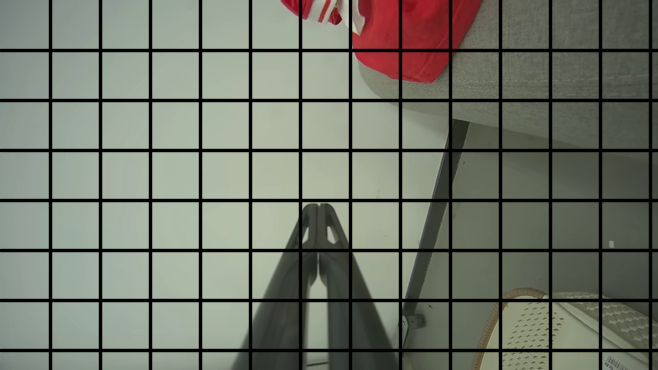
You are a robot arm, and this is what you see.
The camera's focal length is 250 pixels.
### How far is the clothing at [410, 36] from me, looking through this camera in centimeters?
18.0

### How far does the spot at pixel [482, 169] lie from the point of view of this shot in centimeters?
59.5

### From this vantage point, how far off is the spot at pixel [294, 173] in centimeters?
58.8

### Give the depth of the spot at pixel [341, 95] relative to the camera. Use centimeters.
52.4

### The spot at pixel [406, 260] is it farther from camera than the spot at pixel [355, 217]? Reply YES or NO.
YES

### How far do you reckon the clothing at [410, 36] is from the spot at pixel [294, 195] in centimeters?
46.8

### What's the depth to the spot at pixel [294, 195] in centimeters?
61.3

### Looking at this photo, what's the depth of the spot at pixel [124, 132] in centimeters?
47.8

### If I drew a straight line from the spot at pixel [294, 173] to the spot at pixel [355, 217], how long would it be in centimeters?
20.6

